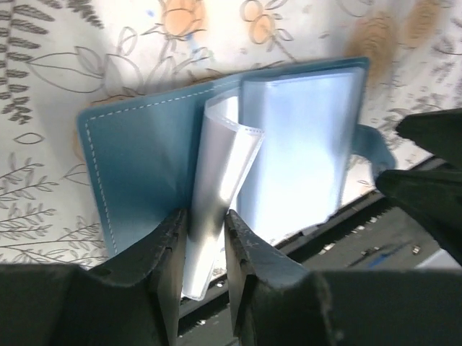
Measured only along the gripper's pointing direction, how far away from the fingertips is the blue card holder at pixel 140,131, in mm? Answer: 15 mm
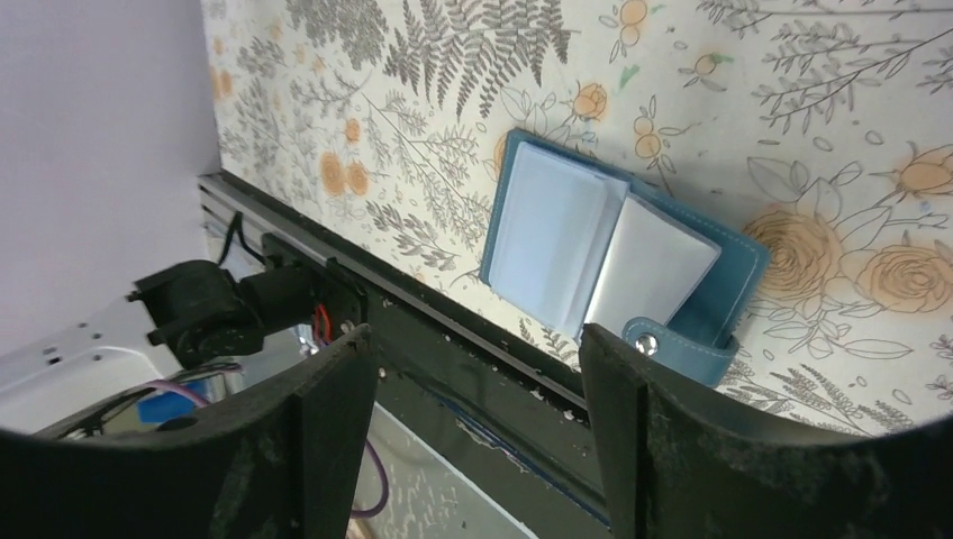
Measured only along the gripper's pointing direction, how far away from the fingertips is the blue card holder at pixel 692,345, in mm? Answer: 24 mm
